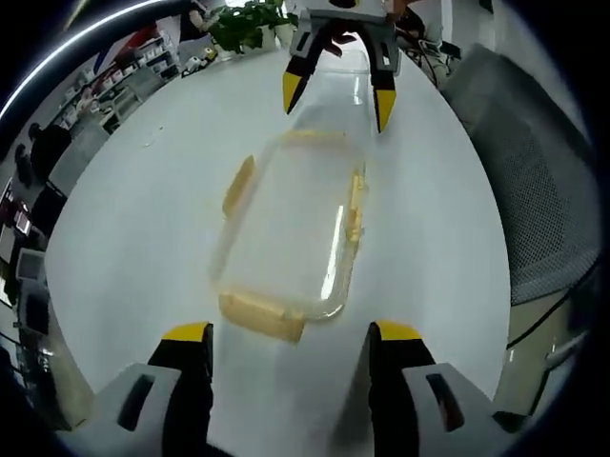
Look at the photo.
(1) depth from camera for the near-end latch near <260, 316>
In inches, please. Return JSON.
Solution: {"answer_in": 5}
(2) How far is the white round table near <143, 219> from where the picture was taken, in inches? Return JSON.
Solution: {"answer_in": 8}
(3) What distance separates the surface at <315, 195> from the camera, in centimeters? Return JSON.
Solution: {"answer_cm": 18}
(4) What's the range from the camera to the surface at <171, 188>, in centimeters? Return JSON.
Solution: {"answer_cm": 22}
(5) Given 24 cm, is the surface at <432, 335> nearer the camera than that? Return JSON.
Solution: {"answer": true}
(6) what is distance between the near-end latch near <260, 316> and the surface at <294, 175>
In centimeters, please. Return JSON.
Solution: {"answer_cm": 13}
